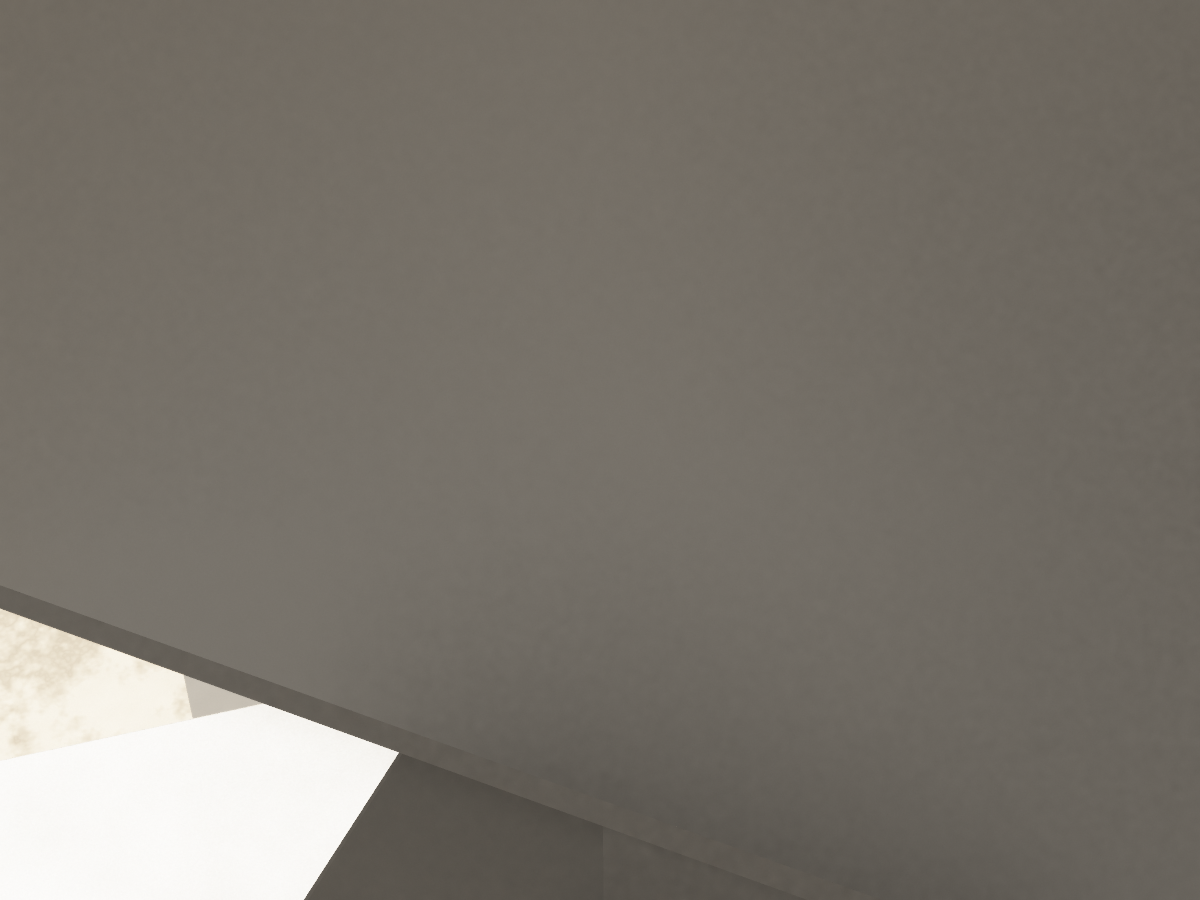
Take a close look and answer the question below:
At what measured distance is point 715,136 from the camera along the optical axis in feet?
1.221

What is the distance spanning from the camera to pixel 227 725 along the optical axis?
64.7cm

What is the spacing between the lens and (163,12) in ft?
1.339

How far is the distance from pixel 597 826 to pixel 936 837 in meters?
0.156

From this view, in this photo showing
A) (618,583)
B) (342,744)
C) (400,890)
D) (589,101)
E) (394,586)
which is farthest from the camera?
(342,744)

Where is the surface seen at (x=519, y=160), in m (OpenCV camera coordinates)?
(-0.015, -0.053, 0.395)

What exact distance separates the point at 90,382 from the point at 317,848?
181 millimetres

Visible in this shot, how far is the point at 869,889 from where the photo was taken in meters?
0.495

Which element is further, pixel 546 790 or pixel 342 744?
pixel 342 744

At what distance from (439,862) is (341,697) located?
0.086m

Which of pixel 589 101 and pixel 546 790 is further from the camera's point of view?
pixel 546 790

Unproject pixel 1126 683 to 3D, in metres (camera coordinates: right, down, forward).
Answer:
(0.102, 0.045, 0.417)

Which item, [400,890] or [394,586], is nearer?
[394,586]

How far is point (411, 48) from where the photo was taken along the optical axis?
1.273 ft

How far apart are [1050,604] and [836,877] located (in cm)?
11.5

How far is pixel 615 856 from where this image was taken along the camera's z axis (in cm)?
54.8

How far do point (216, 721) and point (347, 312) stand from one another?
243mm

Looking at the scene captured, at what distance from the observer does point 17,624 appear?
6.086ft

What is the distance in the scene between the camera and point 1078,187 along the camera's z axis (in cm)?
34.8

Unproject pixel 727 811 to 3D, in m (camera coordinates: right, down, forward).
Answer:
(0.030, 0.084, 0.498)

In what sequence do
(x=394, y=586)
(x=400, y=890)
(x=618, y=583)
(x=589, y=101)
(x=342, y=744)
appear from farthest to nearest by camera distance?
(x=342, y=744) > (x=400, y=890) > (x=394, y=586) > (x=618, y=583) > (x=589, y=101)

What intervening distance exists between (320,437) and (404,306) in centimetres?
5.1

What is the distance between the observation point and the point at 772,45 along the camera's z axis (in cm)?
35.5
